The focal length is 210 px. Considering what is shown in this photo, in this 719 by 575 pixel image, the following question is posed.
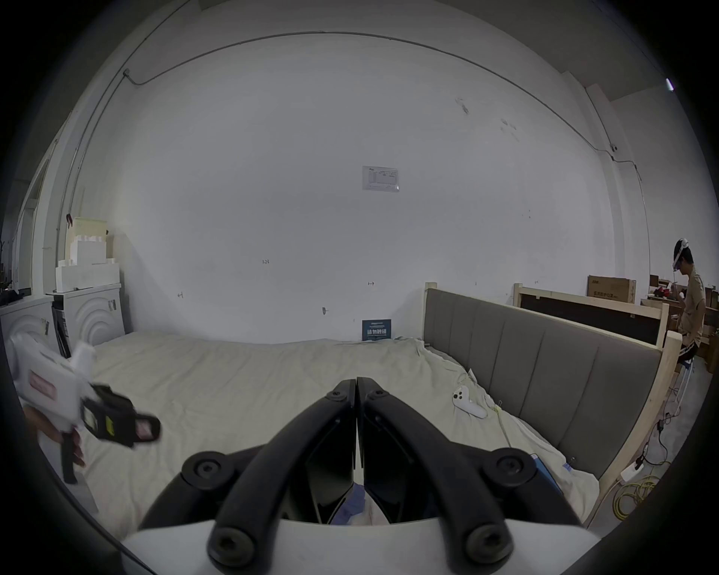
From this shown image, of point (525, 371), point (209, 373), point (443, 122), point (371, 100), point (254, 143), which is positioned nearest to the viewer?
point (525, 371)

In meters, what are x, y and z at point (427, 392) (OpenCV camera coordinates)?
(0.220, 0.341, 0.621)

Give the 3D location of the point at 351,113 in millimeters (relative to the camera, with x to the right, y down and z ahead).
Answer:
(-59, -1146, 1091)

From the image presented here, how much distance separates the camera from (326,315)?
3.935ft

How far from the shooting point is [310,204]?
1127mm

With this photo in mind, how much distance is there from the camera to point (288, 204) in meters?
1.108

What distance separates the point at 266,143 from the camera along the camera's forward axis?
103.8 cm

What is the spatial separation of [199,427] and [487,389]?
87.3cm

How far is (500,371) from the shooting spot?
0.524m

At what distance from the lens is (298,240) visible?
114.0 centimetres

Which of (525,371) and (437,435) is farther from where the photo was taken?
(525,371)

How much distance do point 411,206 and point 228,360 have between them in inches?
50.98

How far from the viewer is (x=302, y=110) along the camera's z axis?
1040 mm

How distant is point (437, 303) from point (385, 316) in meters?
0.338

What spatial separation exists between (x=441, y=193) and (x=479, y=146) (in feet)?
2.046

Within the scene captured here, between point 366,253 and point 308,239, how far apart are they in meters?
0.339

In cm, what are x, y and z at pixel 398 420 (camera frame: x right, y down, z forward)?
(1.4, 4.8, 6.7)

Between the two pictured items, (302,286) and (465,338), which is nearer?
(465,338)

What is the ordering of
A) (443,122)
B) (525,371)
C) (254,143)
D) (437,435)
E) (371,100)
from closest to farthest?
(437,435), (525,371), (254,143), (371,100), (443,122)

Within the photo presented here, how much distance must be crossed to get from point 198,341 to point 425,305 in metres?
1.343

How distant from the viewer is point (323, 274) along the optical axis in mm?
1178

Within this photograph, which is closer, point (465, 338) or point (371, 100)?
point (465, 338)

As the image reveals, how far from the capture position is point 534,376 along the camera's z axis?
389 millimetres
